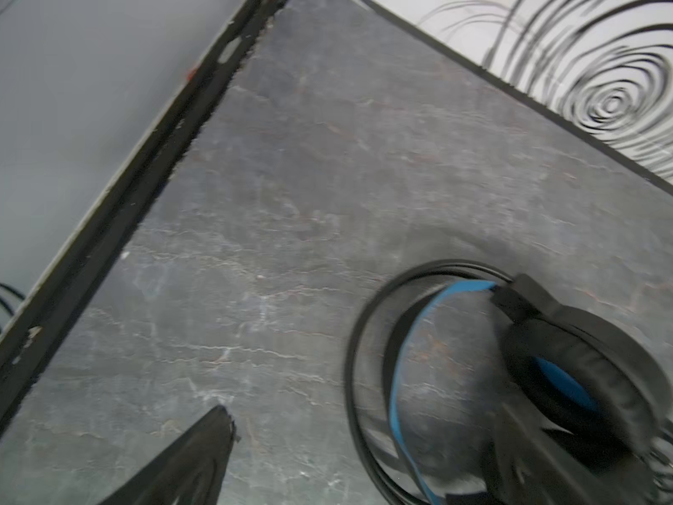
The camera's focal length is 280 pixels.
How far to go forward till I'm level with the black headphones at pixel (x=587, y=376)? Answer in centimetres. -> 7.0
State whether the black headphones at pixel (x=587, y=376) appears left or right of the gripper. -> right
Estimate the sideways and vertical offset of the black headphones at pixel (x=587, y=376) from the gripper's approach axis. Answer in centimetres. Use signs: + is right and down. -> [14.9, 6.1]
